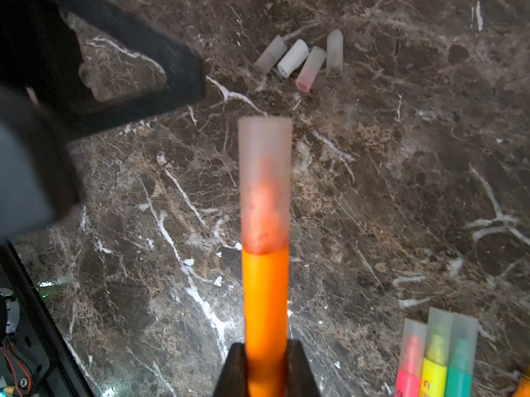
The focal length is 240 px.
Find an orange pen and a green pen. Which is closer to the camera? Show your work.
Orange pen: at (263, 132), depth ≈ 6.4 cm
Green pen: at (464, 327), depth ≈ 17.5 cm
Comparison: 6.4 < 17.5
Closer: orange pen
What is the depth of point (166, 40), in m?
0.088
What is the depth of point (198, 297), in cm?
25.0
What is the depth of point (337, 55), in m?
0.229
